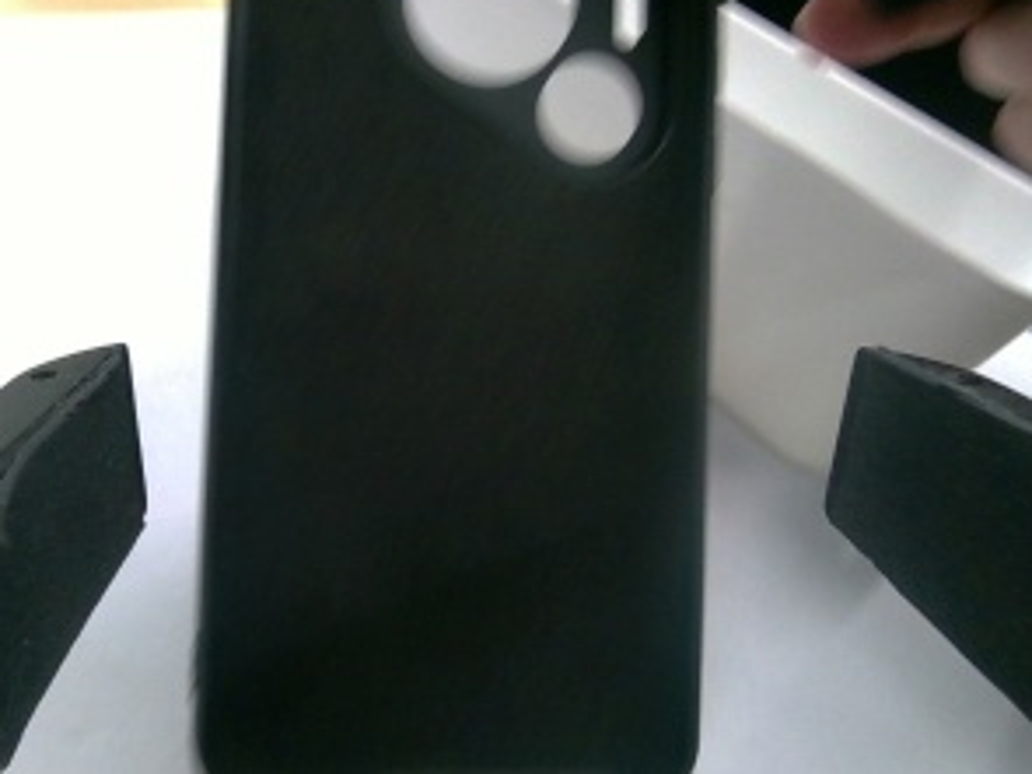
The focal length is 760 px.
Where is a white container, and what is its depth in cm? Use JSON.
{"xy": [897, 243], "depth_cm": 21.7}
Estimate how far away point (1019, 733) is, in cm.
22.0
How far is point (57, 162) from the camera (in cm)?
28.1
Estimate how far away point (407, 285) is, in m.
0.113
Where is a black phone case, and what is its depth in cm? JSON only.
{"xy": [453, 551], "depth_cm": 11.4}
